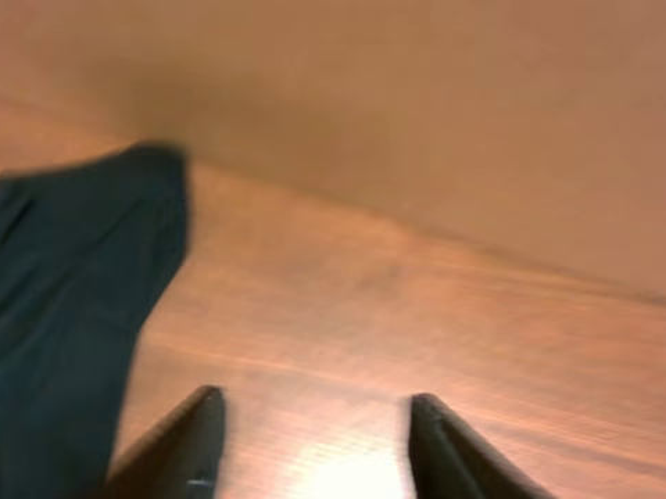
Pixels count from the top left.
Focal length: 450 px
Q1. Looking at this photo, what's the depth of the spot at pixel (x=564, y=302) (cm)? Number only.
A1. 43.6

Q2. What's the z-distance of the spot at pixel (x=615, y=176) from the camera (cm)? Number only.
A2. 32.0

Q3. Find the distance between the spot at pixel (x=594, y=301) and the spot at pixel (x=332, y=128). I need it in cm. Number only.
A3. 31.2

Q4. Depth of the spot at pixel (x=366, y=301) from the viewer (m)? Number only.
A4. 0.391

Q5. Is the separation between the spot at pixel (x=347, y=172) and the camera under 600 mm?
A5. yes

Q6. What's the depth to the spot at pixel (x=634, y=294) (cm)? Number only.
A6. 45.5

